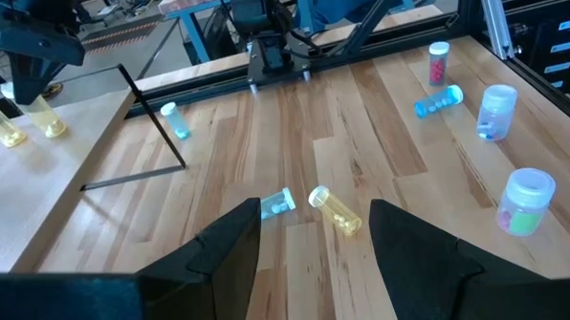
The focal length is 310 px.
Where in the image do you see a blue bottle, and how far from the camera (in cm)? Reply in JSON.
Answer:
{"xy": [277, 204], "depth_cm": 37.2}

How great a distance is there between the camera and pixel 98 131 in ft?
1.101

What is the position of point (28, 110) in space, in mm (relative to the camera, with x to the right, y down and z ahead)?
(-273, -53, 334)

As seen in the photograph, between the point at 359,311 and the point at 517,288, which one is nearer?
the point at 517,288

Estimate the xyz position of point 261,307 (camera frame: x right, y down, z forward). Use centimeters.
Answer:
(-2.3, 14.4, 30.2)

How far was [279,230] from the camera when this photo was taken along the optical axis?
360 millimetres

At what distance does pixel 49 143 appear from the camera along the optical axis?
343 mm

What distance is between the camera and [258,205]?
99 mm

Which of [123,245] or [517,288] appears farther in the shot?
[123,245]

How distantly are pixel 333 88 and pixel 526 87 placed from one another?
28.4 cm

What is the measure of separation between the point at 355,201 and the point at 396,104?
7.60 inches

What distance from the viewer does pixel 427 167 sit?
0.368m

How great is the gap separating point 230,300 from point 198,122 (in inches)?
21.44

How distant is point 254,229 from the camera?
0.091 metres

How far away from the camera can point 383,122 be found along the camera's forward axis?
1.467 ft

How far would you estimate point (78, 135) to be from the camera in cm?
34.0

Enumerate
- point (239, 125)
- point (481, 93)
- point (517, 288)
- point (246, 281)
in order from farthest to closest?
point (239, 125), point (481, 93), point (246, 281), point (517, 288)

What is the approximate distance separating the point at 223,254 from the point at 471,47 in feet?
2.017

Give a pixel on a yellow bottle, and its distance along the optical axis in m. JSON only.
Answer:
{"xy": [334, 210], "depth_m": 0.343}
